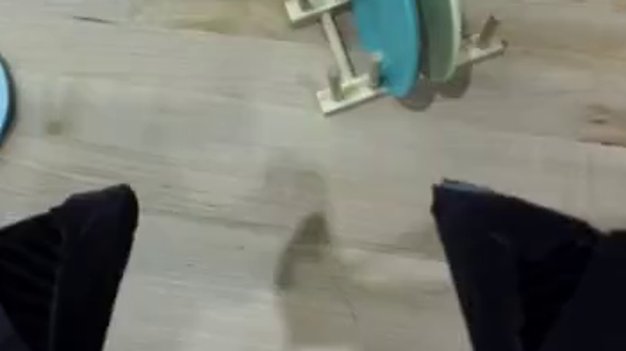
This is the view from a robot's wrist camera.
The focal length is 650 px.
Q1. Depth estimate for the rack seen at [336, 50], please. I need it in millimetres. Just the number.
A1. 444

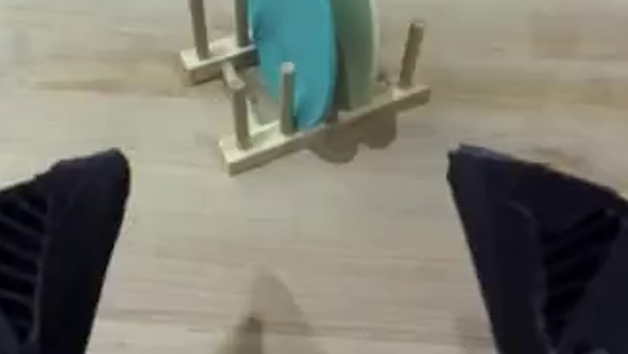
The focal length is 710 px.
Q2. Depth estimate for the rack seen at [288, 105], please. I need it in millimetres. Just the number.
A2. 372

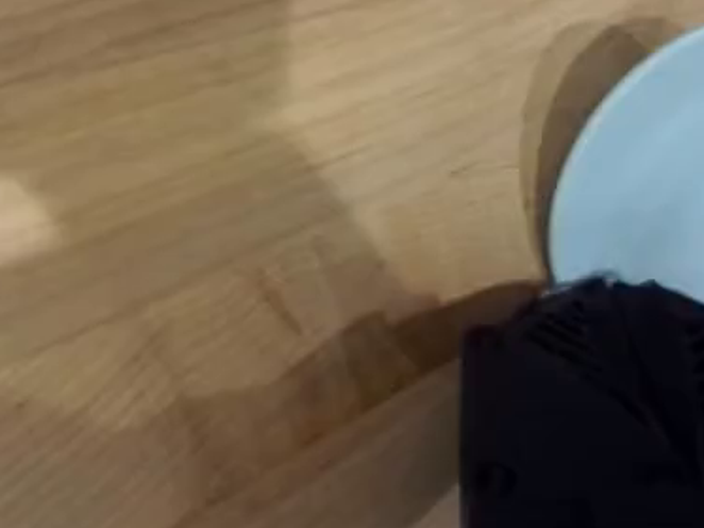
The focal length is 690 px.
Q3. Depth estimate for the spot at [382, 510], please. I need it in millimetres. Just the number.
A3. 178

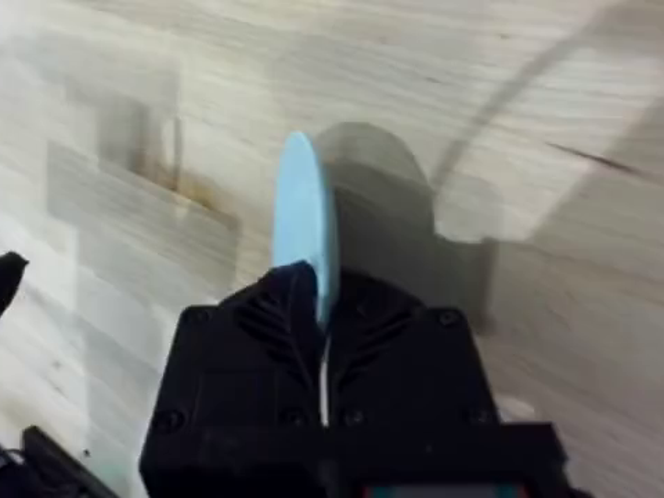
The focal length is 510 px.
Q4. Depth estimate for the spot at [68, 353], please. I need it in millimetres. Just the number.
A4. 421

